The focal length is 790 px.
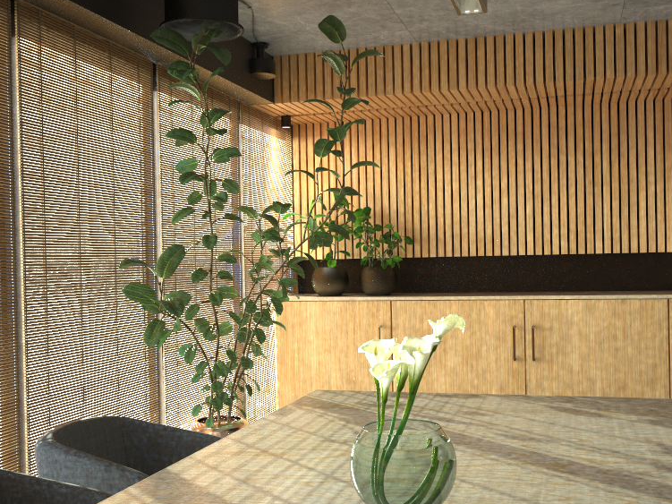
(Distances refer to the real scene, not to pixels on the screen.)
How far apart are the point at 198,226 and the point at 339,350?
2083 millimetres

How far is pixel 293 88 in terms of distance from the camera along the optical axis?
7.20 metres

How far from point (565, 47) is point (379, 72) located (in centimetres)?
161

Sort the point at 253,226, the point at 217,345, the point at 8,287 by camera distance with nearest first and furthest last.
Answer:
1. the point at 8,287
2. the point at 217,345
3. the point at 253,226

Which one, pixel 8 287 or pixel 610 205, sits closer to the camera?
pixel 8 287

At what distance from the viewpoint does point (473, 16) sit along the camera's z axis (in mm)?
6163

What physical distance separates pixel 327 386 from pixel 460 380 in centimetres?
130

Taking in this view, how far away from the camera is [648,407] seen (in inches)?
140

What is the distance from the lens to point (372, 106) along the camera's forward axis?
744cm

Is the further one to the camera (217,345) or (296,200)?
(296,200)

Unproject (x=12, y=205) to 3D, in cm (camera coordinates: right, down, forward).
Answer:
(-171, -24, 425)

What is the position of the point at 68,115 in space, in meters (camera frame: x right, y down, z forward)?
(-1.58, -0.81, 4.75)

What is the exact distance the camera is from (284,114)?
778 cm

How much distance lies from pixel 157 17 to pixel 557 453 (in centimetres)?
390

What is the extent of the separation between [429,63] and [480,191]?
1.52 metres

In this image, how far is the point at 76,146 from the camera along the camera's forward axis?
4803 millimetres

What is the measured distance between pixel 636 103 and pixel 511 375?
9.53 ft

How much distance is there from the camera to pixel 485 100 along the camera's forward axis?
7.27 meters

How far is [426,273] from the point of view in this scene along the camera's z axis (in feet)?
26.9

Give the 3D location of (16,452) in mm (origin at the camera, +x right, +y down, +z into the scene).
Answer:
(-1687, 1060, 4221)

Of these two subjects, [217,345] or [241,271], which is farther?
[241,271]

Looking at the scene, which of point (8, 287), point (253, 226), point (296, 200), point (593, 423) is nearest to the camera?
point (593, 423)

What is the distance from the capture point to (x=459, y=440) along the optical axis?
3008mm
